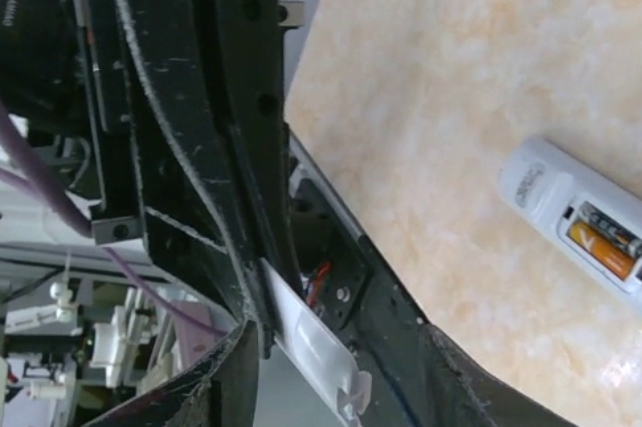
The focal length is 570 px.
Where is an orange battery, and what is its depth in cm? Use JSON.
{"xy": [588, 238], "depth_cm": 29.4}
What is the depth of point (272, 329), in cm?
16.9
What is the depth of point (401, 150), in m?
0.498
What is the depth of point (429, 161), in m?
0.461
